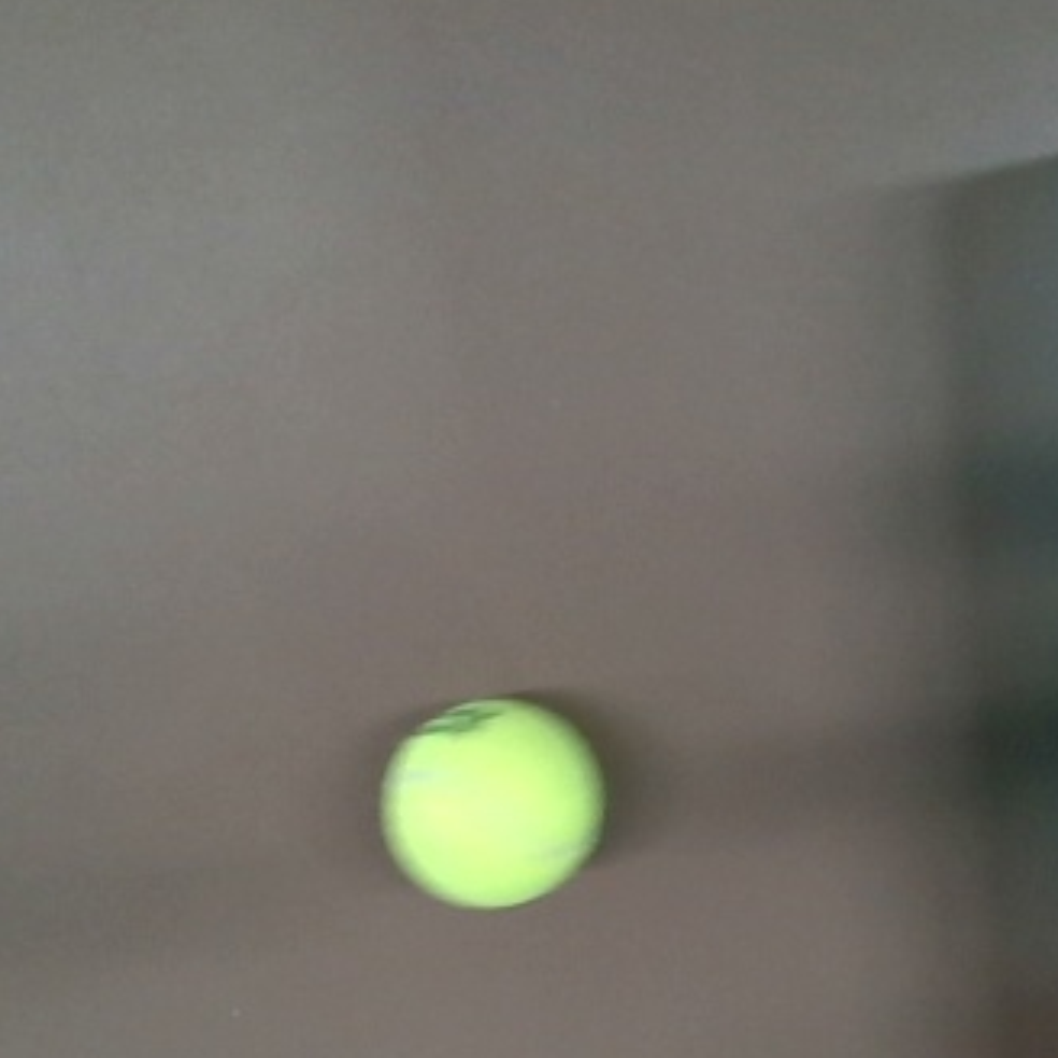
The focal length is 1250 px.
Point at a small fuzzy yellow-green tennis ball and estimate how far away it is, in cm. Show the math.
Location: (491, 804)
Endpoints: (382, 806), (604, 806)
Size in the image = 604 - 382 = 222 px
Real size ≈ 7.2 cm
Depth = focal length · real size / size in the image = 1250 · 7.2 / 222 = 40.5 cm
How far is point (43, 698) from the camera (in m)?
0.427
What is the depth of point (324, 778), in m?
0.434
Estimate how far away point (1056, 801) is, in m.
0.431
